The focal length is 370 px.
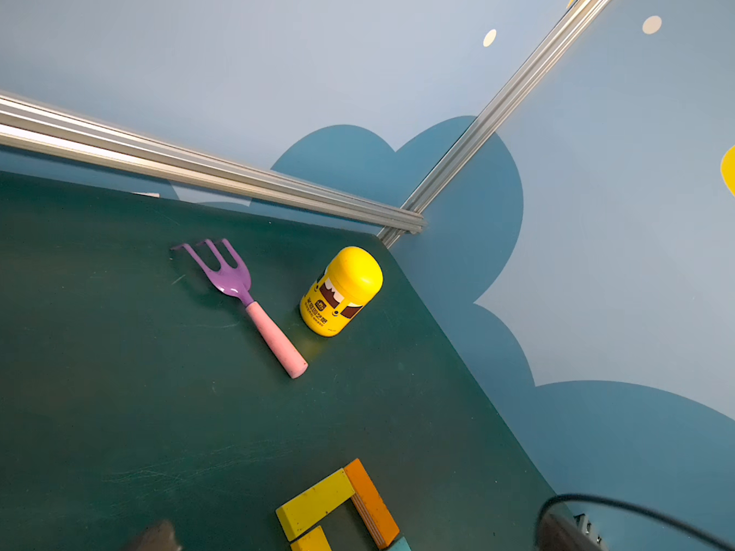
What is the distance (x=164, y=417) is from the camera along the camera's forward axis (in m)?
0.304

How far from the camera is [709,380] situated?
0.575 m

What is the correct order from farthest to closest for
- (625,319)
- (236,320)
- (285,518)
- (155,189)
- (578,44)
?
1. (578,44)
2. (625,319)
3. (155,189)
4. (236,320)
5. (285,518)

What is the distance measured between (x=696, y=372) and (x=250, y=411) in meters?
0.677

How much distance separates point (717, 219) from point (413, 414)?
1.759 feet

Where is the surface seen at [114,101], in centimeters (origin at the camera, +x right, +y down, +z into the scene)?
(-26.1, -16.6, 38.5)

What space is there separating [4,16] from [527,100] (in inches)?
28.81

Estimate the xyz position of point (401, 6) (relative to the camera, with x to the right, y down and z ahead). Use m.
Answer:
(0.041, -0.311, 0.489)

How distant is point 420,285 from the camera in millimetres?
843

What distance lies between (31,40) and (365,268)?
1.188 ft

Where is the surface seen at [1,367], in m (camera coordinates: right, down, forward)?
(-0.269, 0.063, 0.255)

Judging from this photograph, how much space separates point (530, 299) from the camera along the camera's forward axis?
0.716m

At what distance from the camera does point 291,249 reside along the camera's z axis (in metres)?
0.583

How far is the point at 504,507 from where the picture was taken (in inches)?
21.17

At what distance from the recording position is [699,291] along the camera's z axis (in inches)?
23.02

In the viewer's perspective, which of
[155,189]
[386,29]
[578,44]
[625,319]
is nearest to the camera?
[155,189]

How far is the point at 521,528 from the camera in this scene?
1.750 feet

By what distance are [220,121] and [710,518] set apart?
0.910 metres

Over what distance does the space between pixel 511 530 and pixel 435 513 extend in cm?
16.7

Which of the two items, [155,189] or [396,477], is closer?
[396,477]

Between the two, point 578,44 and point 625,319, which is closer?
point 625,319

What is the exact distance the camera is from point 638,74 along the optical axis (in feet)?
2.085
